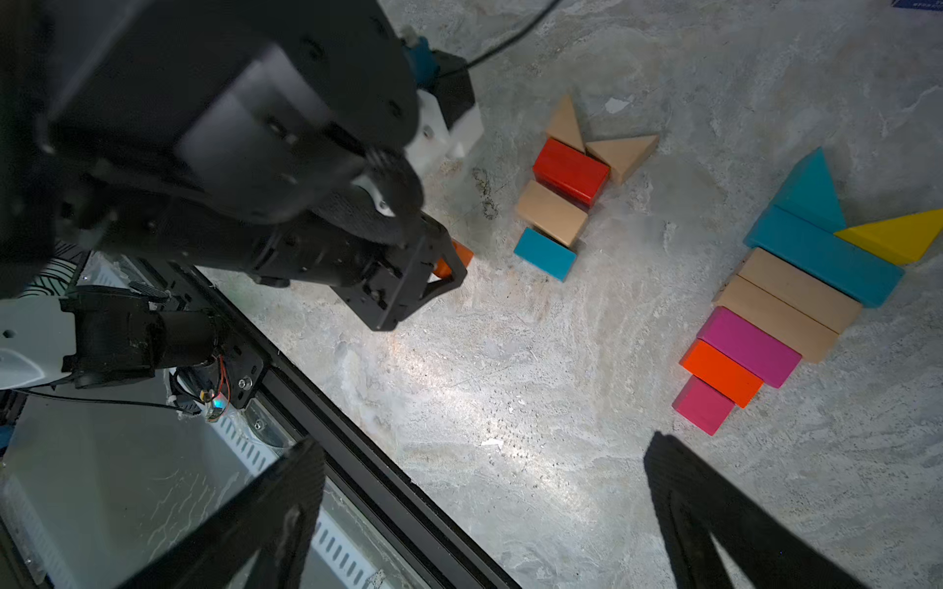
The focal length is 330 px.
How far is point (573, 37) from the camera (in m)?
0.331
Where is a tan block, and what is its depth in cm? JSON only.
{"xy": [790, 326], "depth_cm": 24.8}
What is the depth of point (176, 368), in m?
0.430
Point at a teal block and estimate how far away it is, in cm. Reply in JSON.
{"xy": [856, 273], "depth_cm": 23.9}
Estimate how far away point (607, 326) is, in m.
0.296
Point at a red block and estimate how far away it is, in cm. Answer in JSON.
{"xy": [568, 170], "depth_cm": 29.1}
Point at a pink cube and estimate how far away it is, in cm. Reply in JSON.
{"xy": [699, 403], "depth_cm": 26.0}
